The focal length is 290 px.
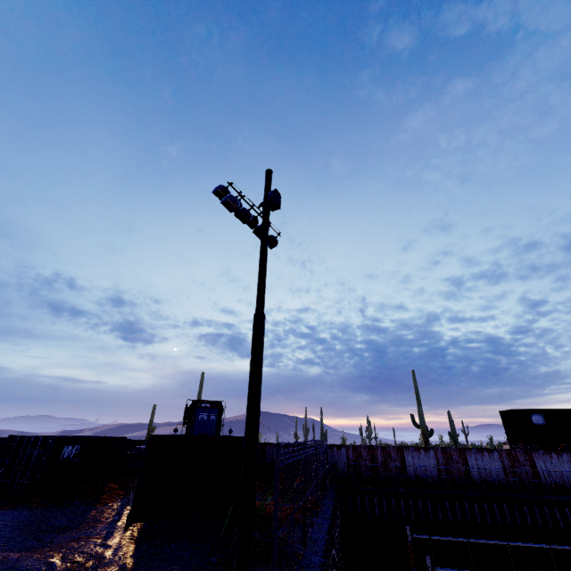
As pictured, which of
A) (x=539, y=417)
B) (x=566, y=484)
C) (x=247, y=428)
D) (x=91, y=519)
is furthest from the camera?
(x=539, y=417)

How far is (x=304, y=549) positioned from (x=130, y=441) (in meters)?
21.7

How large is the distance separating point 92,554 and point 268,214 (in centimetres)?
1055

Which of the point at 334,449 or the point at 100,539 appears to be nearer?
the point at 100,539

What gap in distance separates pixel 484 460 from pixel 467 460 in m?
1.09

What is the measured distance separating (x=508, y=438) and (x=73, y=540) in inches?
1234

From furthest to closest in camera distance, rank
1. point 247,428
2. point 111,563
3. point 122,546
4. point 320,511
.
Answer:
point 320,511, point 122,546, point 111,563, point 247,428

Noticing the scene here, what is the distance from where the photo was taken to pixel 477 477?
736 inches

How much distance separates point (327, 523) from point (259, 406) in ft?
24.7

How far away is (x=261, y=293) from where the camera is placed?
8.12 m

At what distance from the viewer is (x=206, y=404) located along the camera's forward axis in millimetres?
14422

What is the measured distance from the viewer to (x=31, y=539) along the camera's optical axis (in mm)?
8516

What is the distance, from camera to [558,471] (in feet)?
54.1

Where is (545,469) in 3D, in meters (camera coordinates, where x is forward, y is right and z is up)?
(18.27, 16.64, -11.79)

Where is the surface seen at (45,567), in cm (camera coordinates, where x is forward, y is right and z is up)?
(653, -550, -646)

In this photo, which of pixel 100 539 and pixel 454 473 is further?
pixel 454 473

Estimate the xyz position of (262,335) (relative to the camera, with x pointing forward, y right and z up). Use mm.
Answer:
(7570, -603, -1313)

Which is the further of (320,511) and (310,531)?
(320,511)

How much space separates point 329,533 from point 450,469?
47.0ft

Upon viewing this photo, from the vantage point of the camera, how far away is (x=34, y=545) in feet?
26.7

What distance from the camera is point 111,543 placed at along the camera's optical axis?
8.01 m

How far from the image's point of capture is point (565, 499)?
16141 millimetres

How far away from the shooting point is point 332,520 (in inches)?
428
